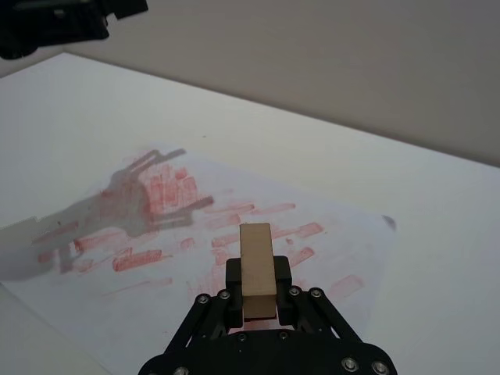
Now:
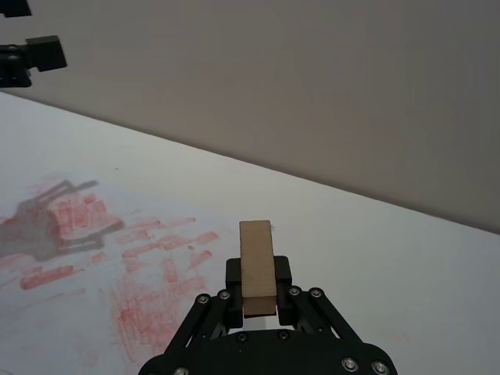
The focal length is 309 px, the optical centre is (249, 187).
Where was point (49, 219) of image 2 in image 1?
[141, 195]
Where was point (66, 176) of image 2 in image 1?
[156, 145]
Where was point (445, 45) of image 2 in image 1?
out of view
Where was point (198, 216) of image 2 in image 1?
[297, 202]
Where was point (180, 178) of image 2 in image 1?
[277, 153]
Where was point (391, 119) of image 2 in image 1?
out of view
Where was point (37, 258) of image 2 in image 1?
[128, 237]
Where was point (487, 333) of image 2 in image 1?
out of view
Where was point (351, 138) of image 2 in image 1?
out of view
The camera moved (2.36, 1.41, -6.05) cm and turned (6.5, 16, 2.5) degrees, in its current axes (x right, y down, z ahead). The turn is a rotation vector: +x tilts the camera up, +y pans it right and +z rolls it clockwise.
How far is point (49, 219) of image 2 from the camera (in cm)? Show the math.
In image 1: (141, 195)
Lens distortion: small
Without the rotation = (141, 195) rotated by (-6.5, -16, -2.5) degrees = (30, 242)
Parallax in y = 242 - 219 = 23 px
Pixels from centre = 242 - 187 = 55 px
Depth = (focal length * move down - pixels from centre * move ahead) / parallax = (309 * 1.41 - 55 * (-6.05)) / 23 = (435.69 - (-332.75)) / 23 = 768.44 / 23 = 33.4 cm
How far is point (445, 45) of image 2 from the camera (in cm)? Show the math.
In image 1: out of view, so can't triangulate
Depth by eye ~ 27.9 cm
